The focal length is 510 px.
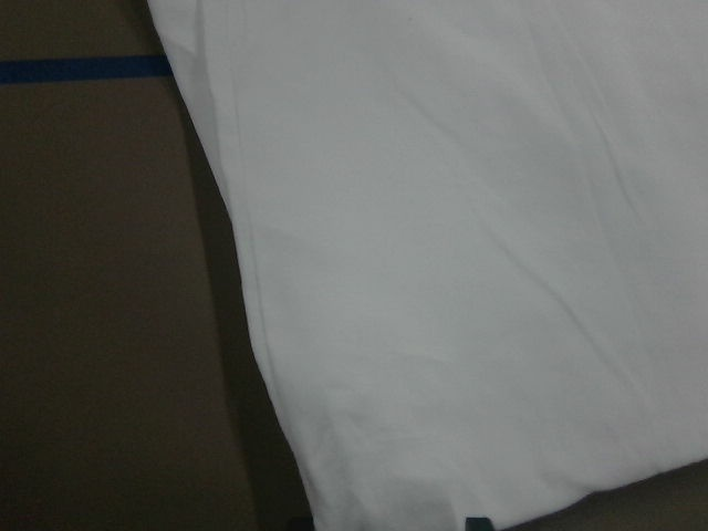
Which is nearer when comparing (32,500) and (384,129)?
(32,500)

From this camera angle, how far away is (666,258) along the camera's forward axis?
228 mm

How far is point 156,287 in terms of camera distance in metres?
0.18

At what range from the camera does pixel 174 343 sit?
0.17m

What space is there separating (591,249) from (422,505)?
0.13 meters

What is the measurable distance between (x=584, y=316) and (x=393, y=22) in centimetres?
15.3

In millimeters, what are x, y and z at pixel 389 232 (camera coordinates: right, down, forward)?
(14, -14, 200)

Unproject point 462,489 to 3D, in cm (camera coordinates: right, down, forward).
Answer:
(3.7, 7.6, 17.6)

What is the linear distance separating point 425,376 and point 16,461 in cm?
13.2

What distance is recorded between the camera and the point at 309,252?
0.19m

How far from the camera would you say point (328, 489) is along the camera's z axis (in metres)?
0.16

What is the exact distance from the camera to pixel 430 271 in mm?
199

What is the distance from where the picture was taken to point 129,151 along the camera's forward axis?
7.49 inches

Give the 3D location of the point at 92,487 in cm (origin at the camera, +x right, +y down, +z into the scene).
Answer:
(-8.0, 6.6, 15.6)

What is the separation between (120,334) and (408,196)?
117 mm

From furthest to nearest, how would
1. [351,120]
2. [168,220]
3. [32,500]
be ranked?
[351,120], [168,220], [32,500]

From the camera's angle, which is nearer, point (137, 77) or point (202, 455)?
point (202, 455)

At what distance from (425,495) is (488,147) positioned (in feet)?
0.47

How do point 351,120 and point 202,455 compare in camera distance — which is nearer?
point 202,455

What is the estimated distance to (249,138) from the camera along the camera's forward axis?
0.20 metres

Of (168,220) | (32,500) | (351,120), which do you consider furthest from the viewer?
(351,120)

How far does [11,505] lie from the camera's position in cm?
15.0

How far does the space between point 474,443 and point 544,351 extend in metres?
0.05
